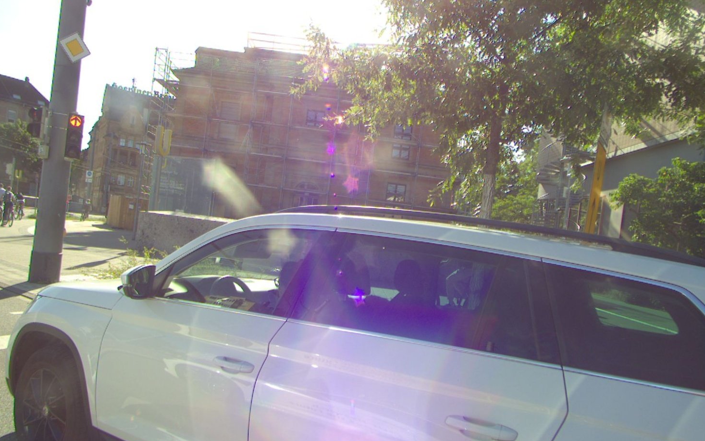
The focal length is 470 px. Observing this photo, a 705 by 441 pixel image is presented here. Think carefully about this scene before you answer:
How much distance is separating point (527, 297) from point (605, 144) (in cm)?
354

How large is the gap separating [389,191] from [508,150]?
33.2 m

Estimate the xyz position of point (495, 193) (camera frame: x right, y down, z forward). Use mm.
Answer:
(1428, -255, 4830)

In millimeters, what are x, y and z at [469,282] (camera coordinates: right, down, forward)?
(446, 228, 1816)

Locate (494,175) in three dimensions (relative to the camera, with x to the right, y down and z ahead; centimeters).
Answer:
(140, -43, 480)

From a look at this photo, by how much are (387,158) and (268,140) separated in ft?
27.7

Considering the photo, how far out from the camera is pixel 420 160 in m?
33.5

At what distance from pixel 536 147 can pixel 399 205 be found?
27.3 m

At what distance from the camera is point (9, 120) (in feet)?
249

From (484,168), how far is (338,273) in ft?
10.4

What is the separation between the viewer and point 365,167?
104 feet

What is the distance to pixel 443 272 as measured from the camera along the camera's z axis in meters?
1.89

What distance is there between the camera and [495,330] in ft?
10.0

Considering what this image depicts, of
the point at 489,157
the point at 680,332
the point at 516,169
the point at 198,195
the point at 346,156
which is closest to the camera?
the point at 680,332

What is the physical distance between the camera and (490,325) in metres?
2.94

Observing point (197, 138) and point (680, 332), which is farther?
point (197, 138)

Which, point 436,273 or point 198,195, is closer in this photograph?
point 436,273

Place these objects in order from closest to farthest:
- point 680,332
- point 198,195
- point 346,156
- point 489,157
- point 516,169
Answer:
point 680,332 → point 489,157 → point 516,169 → point 198,195 → point 346,156

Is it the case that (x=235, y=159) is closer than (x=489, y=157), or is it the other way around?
(x=489, y=157)

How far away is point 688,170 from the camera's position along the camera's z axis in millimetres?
20000

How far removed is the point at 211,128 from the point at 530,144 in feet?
103

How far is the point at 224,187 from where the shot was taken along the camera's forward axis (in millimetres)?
24189

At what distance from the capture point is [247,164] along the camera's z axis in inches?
1265
